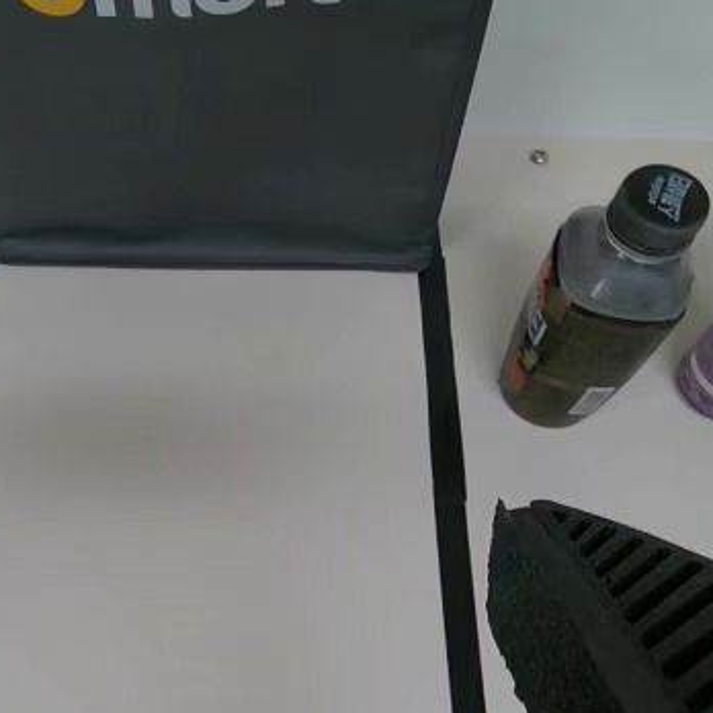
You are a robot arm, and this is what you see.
A gripper closing on the bottle located at x=609, y=296 needs an opening of about 0.07m.
